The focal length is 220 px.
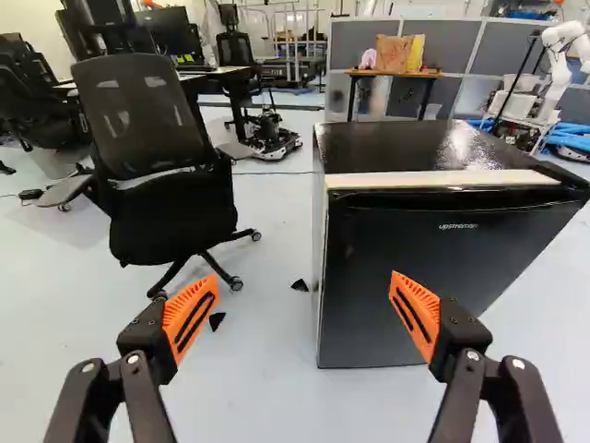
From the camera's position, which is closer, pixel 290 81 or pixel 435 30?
pixel 435 30

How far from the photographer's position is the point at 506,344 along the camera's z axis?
2.959 ft

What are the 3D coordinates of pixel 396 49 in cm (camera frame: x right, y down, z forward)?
(91.2, -178.4, 212.6)

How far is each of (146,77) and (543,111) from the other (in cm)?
306.5

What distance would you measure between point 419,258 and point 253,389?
2.527 ft

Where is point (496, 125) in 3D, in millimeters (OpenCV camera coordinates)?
(1919, -1047, 2148)

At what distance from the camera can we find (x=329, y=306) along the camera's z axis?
0.556 metres

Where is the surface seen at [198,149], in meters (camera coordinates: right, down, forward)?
(-0.421, -0.327, 0.875)

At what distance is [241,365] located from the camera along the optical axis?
0.874m

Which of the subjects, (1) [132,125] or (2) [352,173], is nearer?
(2) [352,173]

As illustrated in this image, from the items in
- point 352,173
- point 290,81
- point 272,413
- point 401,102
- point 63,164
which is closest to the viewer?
point 352,173

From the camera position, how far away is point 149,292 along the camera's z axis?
3.435 ft

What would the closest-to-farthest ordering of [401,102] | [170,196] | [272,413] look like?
[272,413] < [170,196] < [401,102]

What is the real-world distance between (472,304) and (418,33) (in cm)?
302.8

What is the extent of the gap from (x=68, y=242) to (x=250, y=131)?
207.5 centimetres

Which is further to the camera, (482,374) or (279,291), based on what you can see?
(279,291)

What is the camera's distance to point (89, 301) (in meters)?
1.110

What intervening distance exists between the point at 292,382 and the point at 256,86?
301.8 cm

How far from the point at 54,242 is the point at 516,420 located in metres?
2.273

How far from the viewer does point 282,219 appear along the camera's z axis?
158.4cm

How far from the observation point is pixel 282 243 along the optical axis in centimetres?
139.4

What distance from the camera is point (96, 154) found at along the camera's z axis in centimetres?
74.6

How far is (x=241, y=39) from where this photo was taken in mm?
2055
